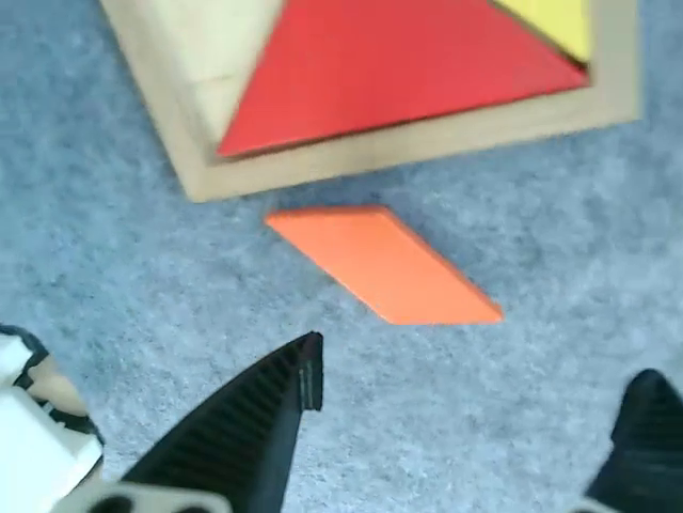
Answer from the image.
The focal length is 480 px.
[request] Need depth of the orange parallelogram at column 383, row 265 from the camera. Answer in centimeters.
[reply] 14.5 cm
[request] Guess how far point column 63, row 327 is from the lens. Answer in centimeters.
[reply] 18.1 cm
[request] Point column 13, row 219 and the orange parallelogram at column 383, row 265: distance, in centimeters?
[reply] 12.5 cm
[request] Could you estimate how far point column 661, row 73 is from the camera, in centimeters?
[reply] 11.8 cm
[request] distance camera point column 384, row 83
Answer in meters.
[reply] 0.118 m
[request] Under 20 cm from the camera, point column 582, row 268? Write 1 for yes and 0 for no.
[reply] 1
